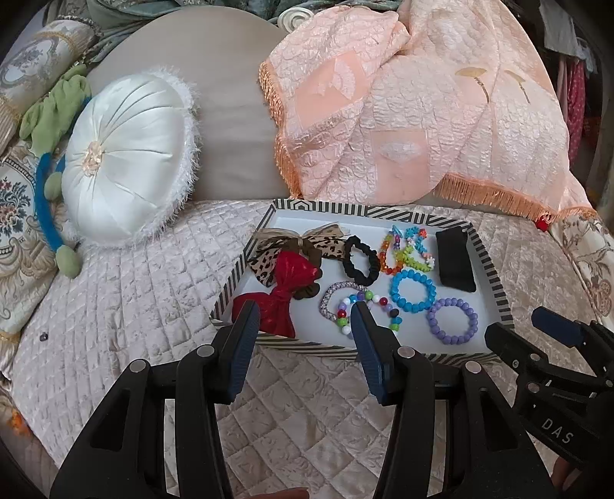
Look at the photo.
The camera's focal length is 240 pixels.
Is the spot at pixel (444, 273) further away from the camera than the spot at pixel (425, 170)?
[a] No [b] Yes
a
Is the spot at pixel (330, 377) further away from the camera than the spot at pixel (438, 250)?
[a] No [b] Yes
a
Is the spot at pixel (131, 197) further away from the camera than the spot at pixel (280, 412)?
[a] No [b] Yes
b
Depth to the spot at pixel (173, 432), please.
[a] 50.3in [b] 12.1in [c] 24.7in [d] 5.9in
d
